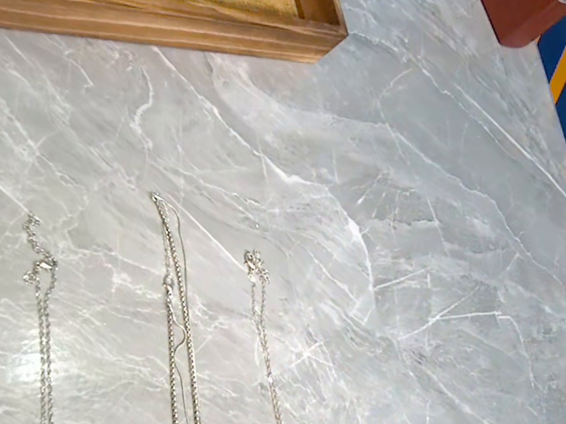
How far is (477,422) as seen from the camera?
0.447 m

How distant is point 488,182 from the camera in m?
0.559

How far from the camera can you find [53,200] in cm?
29.1

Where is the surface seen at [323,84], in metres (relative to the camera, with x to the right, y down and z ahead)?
(0.029, -0.091, 0.456)

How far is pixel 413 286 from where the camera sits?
447mm

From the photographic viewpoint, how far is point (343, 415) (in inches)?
14.45

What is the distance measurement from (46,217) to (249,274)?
0.126 metres

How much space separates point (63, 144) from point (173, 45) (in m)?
0.103

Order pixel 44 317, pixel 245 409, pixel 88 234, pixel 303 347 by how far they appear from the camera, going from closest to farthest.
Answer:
pixel 44 317 → pixel 88 234 → pixel 245 409 → pixel 303 347

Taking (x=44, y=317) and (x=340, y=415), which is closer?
(x=44, y=317)

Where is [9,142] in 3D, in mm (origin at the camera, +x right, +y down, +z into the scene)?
(-141, -33, 287)

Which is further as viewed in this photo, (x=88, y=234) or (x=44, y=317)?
(x=88, y=234)

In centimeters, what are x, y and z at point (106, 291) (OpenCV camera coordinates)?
(-9.4, 4.0, 29.4)

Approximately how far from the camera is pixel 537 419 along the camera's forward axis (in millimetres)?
497

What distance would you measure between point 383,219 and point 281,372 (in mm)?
155

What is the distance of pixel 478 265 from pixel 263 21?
274 millimetres

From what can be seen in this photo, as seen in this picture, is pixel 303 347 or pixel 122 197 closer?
pixel 122 197

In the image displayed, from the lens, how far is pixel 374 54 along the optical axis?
508mm

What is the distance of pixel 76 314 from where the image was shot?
0.918 feet

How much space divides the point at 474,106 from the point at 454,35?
73mm

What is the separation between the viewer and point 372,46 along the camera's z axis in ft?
1.672

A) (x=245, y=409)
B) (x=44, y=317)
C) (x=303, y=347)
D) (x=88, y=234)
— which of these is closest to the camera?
(x=44, y=317)

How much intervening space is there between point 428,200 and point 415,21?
0.174 m
